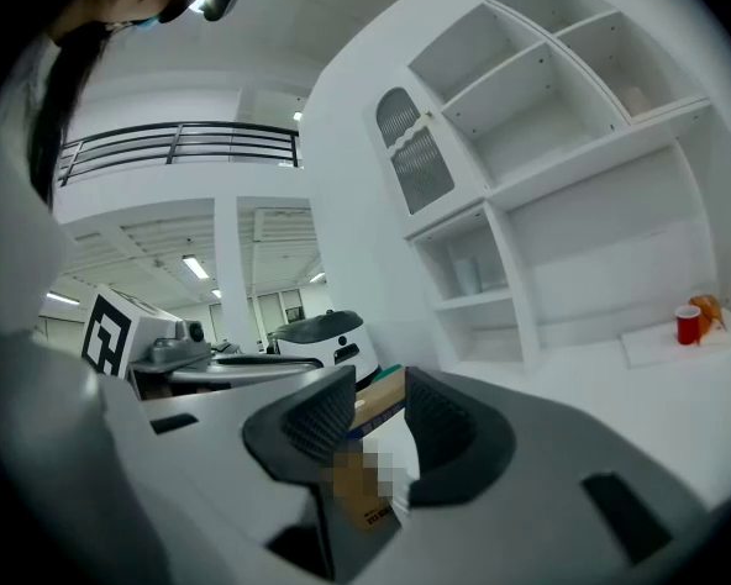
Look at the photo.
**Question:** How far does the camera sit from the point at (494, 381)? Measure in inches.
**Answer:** 17.2 in from the camera.

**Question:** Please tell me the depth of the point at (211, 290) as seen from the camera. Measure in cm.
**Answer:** The point at (211, 290) sits about 425.1 cm away.

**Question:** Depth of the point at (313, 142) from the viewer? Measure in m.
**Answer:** The point at (313, 142) sits about 1.646 m away.

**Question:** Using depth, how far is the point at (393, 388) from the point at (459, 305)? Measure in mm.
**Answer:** The distance is about 498 mm.

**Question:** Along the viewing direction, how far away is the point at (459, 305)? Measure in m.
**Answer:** That's 0.517 m.

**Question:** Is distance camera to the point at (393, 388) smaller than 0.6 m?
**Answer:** No.

